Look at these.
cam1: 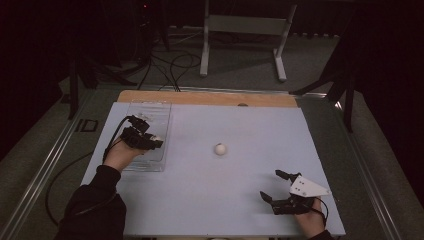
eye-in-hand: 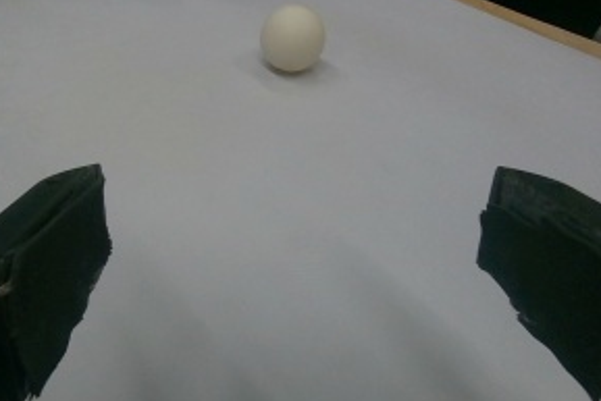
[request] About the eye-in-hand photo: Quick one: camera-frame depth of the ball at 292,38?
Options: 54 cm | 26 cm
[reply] 26 cm
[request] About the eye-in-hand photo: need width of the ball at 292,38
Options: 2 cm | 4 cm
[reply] 4 cm
